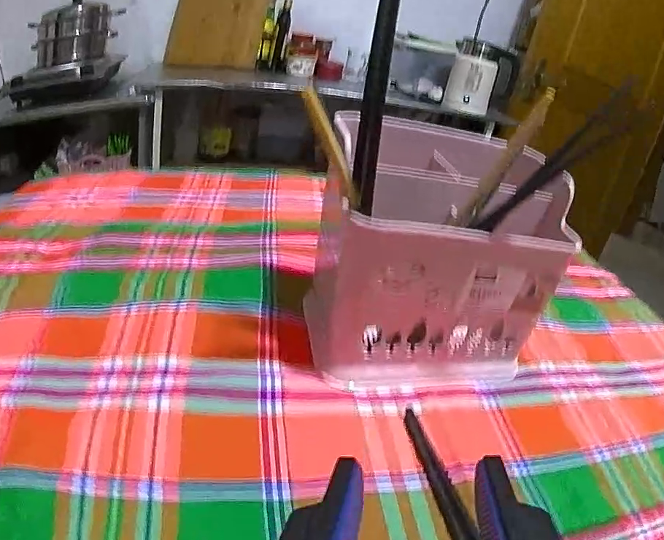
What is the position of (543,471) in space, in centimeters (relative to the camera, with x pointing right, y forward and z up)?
(12.2, 22.1, -11.6)

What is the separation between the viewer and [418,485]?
8.22 inches

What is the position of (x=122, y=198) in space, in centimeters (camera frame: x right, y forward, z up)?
(-23.8, 46.8, 8.8)

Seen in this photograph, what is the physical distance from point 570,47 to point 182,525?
5.671ft

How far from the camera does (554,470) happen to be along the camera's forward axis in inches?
8.74

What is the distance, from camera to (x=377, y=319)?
0.25 m

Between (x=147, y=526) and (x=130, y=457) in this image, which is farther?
(x=130, y=457)

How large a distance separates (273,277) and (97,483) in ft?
0.66

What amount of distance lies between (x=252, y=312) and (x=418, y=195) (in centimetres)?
13.6

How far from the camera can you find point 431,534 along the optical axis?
18.4cm

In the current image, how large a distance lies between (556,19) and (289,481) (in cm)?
164.4

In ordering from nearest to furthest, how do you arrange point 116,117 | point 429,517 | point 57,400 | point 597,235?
point 429,517
point 57,400
point 116,117
point 597,235

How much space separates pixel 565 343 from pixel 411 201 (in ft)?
0.63

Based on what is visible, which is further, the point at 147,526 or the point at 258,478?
the point at 258,478

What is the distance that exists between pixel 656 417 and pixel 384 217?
0.839 ft

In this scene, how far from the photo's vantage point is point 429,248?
0.733 ft

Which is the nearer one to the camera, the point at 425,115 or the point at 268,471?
the point at 268,471

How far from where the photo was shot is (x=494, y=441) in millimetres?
238

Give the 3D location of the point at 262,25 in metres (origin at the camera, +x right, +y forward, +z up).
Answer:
(-0.271, 1.374, 0.844)

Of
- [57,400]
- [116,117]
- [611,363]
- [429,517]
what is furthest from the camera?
[116,117]

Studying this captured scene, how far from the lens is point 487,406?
262mm

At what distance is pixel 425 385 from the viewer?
0.27m

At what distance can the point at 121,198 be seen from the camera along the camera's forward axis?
46.7 cm
